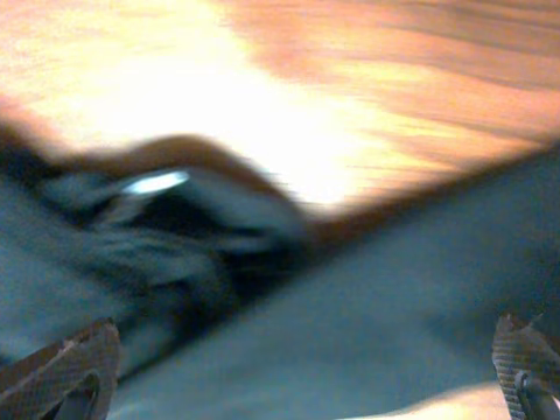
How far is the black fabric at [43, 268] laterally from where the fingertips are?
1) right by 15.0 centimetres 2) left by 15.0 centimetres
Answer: 2
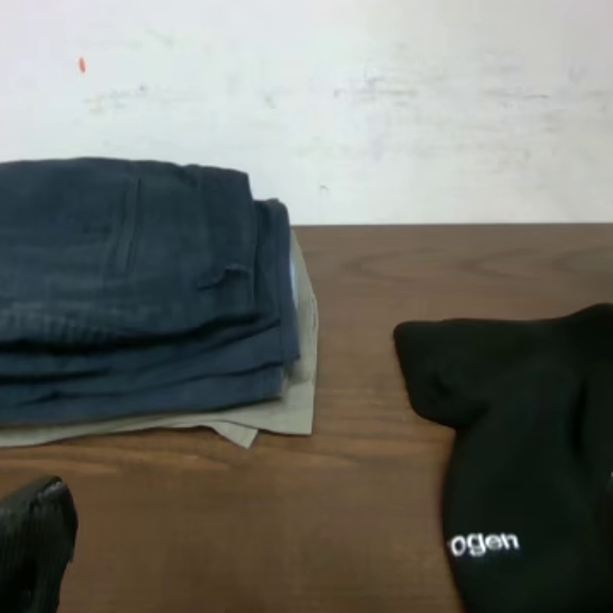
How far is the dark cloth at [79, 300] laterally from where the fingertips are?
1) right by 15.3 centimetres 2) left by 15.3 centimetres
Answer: 2
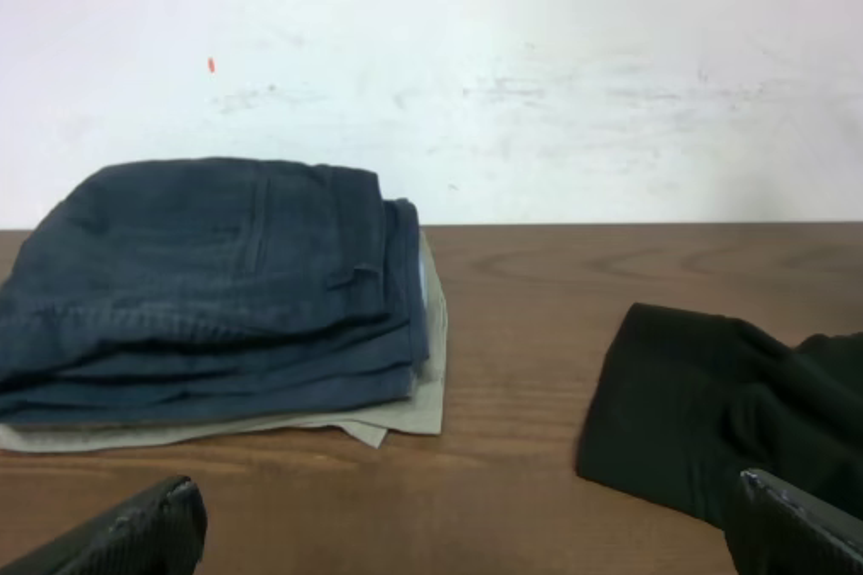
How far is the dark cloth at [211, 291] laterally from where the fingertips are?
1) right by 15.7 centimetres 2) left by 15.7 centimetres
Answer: 2
